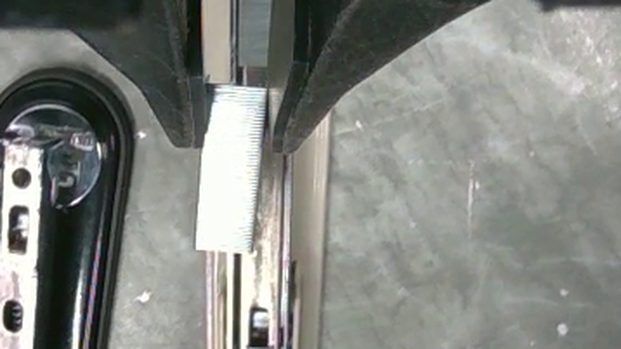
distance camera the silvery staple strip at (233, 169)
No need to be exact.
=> 15 cm
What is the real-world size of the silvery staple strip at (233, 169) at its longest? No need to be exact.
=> 3 cm
